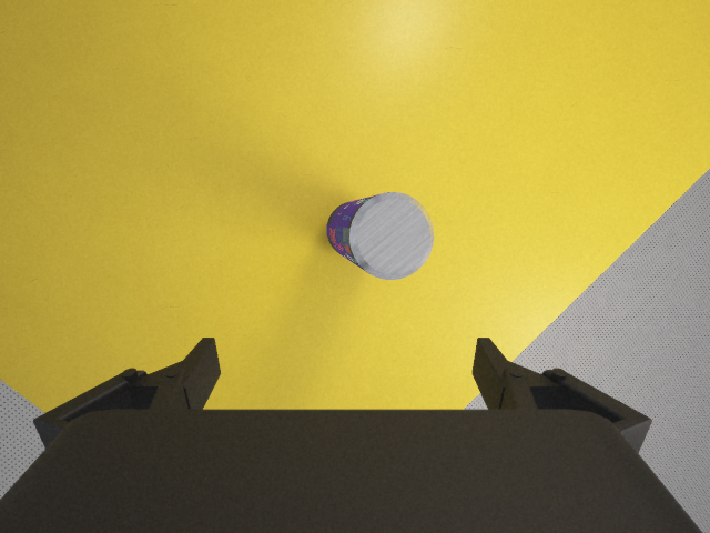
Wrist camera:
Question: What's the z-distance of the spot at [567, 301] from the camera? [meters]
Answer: 0.403 meters

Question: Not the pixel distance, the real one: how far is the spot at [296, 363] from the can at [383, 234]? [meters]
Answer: 0.193 meters

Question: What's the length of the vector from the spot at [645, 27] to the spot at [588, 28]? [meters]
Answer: 0.067 meters

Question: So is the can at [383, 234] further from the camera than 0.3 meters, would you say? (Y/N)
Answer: N

